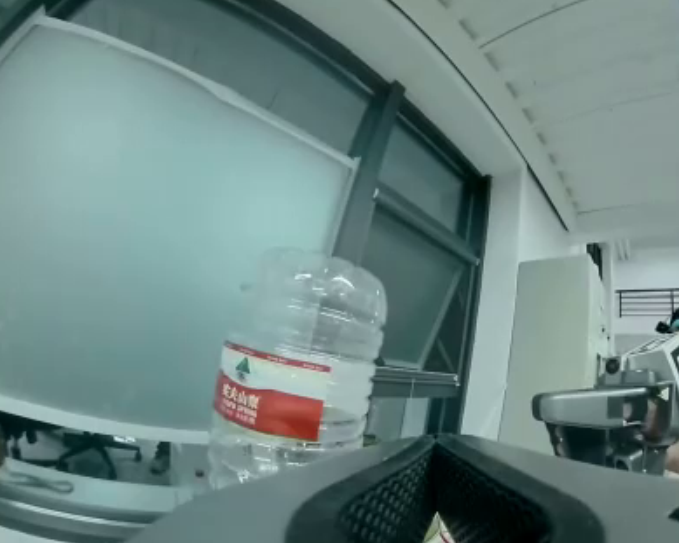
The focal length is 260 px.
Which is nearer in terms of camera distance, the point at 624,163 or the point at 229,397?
the point at 229,397

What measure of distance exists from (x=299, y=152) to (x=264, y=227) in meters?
0.36

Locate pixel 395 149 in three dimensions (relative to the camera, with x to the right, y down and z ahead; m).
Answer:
(0.290, -0.719, 1.481)

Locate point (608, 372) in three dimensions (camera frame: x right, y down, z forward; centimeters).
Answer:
(28.4, 10.5, 17.3)

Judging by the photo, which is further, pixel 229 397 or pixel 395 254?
pixel 395 254

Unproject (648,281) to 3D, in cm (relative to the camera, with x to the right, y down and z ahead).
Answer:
(731.3, -7.2, 358.2)

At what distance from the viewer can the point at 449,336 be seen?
147.6cm

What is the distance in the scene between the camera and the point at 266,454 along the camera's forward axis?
30.1 cm

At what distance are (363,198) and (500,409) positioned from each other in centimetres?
127.0

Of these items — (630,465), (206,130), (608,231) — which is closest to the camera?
(630,465)

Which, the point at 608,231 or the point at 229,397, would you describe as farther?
the point at 608,231

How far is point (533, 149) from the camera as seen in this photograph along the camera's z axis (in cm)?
148.8

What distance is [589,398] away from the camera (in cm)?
13.6

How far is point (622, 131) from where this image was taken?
1.02 m

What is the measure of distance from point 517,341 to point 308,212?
47.97 inches

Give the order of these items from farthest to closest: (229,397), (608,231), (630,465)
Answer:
1. (608,231)
2. (229,397)
3. (630,465)

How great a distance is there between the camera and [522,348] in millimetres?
1100

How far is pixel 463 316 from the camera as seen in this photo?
1437 mm

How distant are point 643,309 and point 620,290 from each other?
0.80m

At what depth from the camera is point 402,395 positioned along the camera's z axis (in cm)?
113.2

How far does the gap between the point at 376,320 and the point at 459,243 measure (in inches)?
48.16

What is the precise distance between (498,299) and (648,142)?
160.6 cm

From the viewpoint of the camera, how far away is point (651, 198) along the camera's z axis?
1.22 metres
